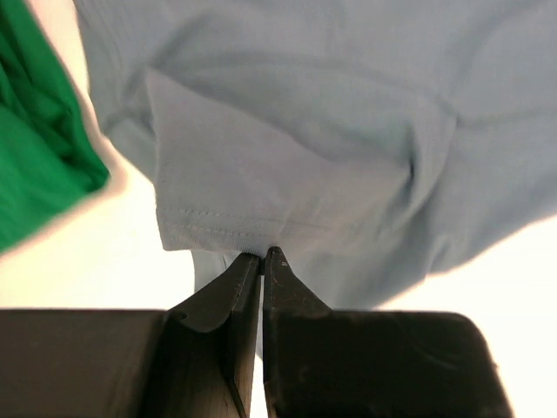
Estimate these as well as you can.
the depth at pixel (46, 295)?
295 mm
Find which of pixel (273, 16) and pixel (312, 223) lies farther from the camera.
pixel (312, 223)
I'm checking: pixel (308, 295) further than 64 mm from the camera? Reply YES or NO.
YES
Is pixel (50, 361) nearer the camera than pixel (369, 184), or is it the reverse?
pixel (50, 361)
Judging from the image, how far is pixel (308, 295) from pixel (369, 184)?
182 mm
